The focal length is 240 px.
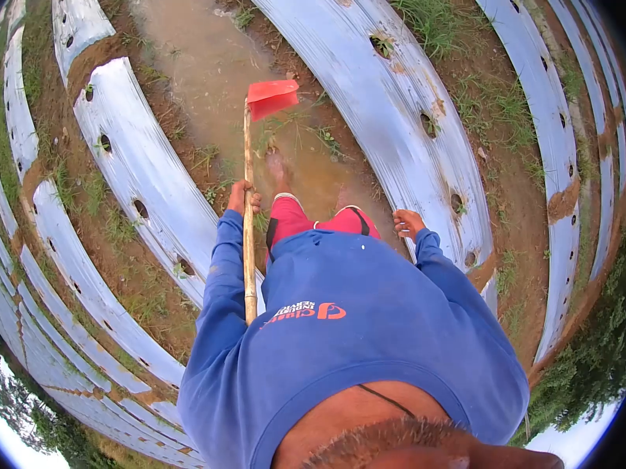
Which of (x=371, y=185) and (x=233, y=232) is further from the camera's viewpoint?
(x=371, y=185)

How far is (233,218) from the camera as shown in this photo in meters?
0.540

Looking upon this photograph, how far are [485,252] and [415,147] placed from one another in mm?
882

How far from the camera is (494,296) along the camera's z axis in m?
1.465

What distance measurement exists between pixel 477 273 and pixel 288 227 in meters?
1.430

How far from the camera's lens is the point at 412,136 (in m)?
0.990

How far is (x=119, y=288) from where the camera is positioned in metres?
1.467

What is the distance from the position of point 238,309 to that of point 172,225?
3.046 feet

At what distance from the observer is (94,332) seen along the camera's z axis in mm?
1728

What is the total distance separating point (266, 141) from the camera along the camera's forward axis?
3.722 ft

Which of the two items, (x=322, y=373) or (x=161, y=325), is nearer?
(x=322, y=373)

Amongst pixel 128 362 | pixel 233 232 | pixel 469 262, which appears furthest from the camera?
pixel 128 362

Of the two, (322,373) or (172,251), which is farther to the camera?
(172,251)

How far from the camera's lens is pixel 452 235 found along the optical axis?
47.25 inches

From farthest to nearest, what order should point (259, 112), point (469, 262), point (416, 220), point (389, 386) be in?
1. point (469, 262)
2. point (259, 112)
3. point (416, 220)
4. point (389, 386)

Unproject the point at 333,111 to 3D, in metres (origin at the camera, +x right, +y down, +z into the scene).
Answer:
(0.112, -0.609, 1.078)

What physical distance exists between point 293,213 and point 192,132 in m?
0.841

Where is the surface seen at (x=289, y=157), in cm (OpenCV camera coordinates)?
(-11.3, -38.8, 116.6)

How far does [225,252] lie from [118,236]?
1.396 metres

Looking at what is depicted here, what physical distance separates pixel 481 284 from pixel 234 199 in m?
1.715

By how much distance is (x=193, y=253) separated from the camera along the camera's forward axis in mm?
1158

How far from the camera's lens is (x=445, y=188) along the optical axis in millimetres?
1106

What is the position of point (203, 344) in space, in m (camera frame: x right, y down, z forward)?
(-0.148, 0.153, 0.281)
